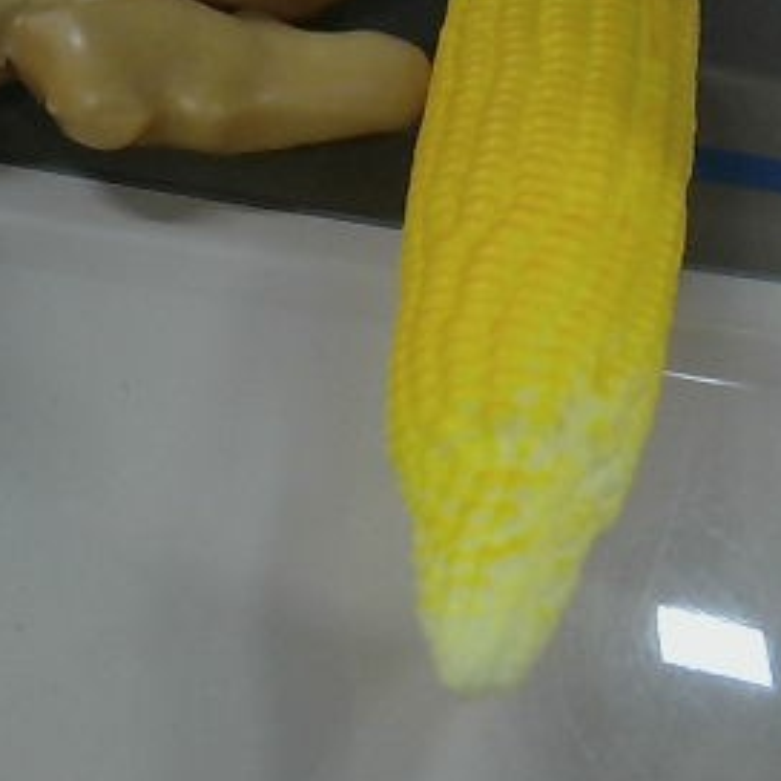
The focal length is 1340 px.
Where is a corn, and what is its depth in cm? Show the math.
Location: (555, 142)
Edge pixels: (402, 267), (673, 301)
Size in pixels = √((673 - 402)² + (301 - 267)²) = 273 px
Actual size ≈ 4.4 cm
Depth = focal length × actual size / size in pixels = 1340 × 4.4 / 273 = 21.6 cm
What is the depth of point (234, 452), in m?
0.245
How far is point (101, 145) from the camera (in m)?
0.255
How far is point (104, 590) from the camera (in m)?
0.229
